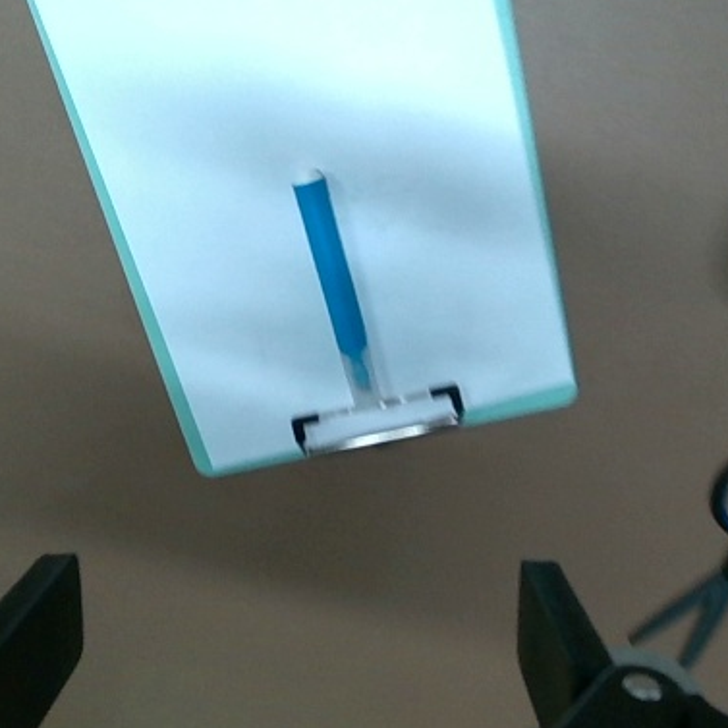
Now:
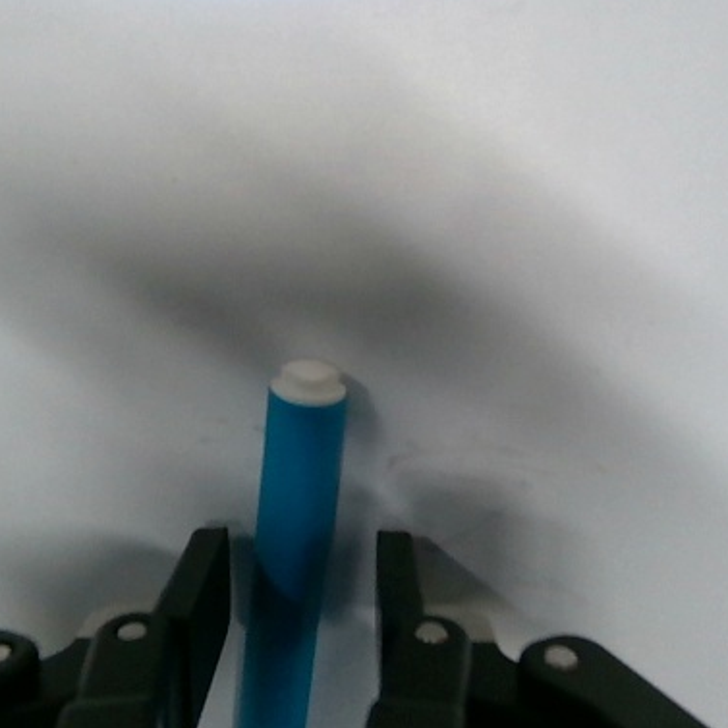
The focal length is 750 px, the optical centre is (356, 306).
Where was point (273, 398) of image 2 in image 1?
[295, 184]
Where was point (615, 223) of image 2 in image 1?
[401, 64]
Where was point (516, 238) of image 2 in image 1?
[365, 86]
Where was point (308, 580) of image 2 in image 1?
[335, 250]
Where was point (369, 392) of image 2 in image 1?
[331, 173]
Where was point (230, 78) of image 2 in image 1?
[234, 68]
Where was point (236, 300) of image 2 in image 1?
[269, 153]
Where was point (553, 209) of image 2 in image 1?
[375, 69]
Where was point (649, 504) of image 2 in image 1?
[467, 175]
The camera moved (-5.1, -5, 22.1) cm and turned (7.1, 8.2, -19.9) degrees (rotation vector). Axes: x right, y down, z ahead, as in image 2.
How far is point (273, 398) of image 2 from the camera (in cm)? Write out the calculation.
Match in image 1: (295, 184)
Lens distortion: small
Without the rotation = (295, 184) rotated by (-7.1, -8.2, 19.9) degrees = (218, 243)
Disparity in y = 243 - 398 = -155 px
Pixels from centre = 243 - 306 = -63 px
Depth = (focal length * move down - pixels from centre * move ahead) / disparity = (750 * (-5) - (-63) * 22.1) / (-155) = (-3750 - (-1392.3)) / (-155) = -2357.7 / (-155) = 15.2 cm
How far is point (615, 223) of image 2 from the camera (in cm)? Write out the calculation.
Match in image 1: (401, 64)
Lens distortion: small
Without the rotation = (401, 64) rotated by (-7.1, -8.2, 19.9) degrees = (357, 173)
Disparity in x = 357 - 615 = -258 px
Pixels from centre = 357 - 356 = 1 px
Depth = (focal length * move right - pixels from centre * move ahead) / disparity = (750 * (-5.1) - 1 * 22.1) / (-258) = (-3825 - 22.1) / (-258) = -3847.1 / (-258) = 14.9 cm
